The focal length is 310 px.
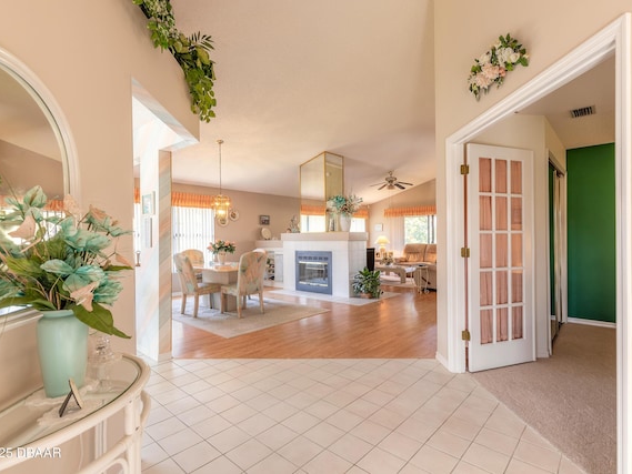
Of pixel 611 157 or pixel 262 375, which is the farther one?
pixel 611 157

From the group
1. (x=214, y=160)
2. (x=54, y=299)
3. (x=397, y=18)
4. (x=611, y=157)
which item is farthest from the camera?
(x=214, y=160)

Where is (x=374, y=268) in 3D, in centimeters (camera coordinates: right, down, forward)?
(146, 77, 756)

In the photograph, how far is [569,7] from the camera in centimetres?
139

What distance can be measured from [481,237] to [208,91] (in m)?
2.62

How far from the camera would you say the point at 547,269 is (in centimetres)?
296

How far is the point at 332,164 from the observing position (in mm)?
6281

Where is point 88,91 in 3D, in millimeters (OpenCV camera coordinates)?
(-945, -605, 1323)

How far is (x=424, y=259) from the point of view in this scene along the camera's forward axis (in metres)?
8.65

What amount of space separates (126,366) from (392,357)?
246cm

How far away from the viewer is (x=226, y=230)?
297 inches

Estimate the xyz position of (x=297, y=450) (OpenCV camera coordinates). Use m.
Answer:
(-0.10, 1.19, 1.73)

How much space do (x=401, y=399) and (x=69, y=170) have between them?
7.70 feet

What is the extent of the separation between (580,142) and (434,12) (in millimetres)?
2668

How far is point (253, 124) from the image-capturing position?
4.55 metres

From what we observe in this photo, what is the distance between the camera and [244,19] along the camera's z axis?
2.74m

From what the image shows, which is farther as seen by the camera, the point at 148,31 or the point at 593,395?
the point at 593,395

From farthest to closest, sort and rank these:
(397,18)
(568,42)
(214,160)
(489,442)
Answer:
(214,160), (397,18), (489,442), (568,42)

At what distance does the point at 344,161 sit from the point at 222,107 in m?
3.39

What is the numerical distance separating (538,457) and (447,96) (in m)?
2.61

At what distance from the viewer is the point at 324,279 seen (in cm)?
629

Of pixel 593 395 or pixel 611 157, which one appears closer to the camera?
pixel 593 395

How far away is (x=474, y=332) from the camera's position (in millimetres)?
2604
